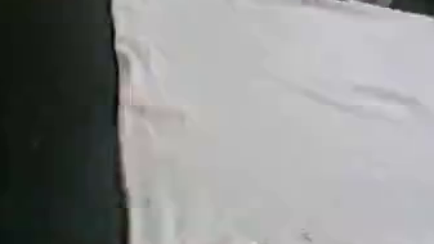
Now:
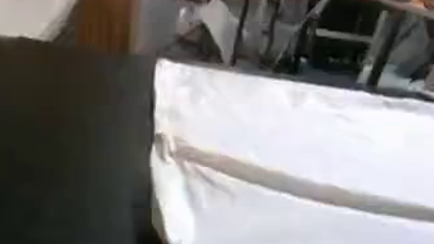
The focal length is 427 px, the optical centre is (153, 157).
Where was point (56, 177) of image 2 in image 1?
[17, 79]
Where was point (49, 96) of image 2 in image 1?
out of view
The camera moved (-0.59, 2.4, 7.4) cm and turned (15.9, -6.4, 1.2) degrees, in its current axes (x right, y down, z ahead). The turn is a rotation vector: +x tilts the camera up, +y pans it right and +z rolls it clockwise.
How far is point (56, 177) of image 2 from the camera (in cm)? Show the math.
Same point in image 1: (17, 79)
Lens distortion: small
With the camera's turn undone = (17, 79) rotated by (-15.9, 6.4, -1.2) degrees = (69, 201)
Parallax in y = 201 - 177 = 24 px
Pixels from centre = 201 - 157 = 44 px
Depth = (focal length × move down - pixels from centre × move ahead) / parallax = (427 × 2.4 - 44 × 7.4) / 24 = (1024.8 - 325.6) / 24 = 699.2 / 24 = 29.1 cm
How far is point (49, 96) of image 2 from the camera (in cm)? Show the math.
Same point in image 1: out of view, so can't triangulate
Estimated depth ≈ 41.0 cm
